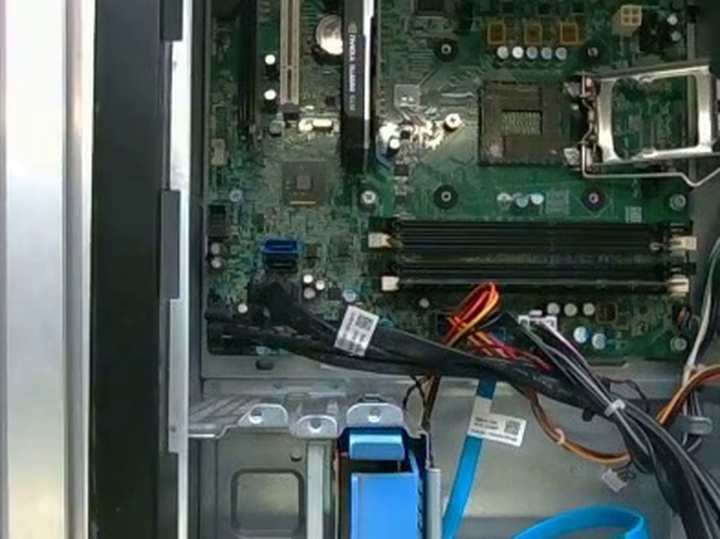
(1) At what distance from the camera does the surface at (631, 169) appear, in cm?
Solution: 37.4cm.
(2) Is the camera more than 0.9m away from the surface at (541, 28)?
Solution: No.
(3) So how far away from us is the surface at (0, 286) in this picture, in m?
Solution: 0.378m.
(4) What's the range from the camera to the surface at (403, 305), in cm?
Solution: 36.3cm.
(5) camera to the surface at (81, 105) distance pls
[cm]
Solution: 38.8cm.
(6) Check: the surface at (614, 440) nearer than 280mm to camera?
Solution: No.
